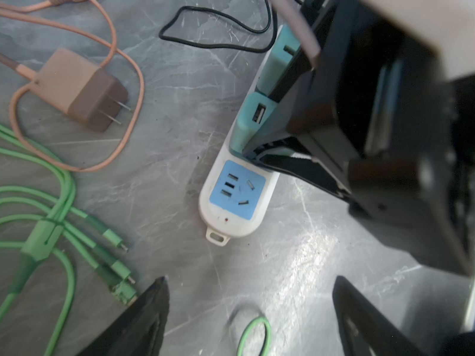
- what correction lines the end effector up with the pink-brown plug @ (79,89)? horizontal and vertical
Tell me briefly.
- 0.125 m left and 0.074 m up, then it's aligned.
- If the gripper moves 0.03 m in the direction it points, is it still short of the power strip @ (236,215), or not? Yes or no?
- yes
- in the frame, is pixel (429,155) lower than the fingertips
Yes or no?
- No.
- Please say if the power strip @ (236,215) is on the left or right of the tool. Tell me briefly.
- That's left.
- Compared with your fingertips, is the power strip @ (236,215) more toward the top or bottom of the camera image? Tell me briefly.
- The power strip @ (236,215) is closer to the top edge than the fingertips.
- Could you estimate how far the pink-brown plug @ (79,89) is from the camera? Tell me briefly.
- Looks like 0.144 m.
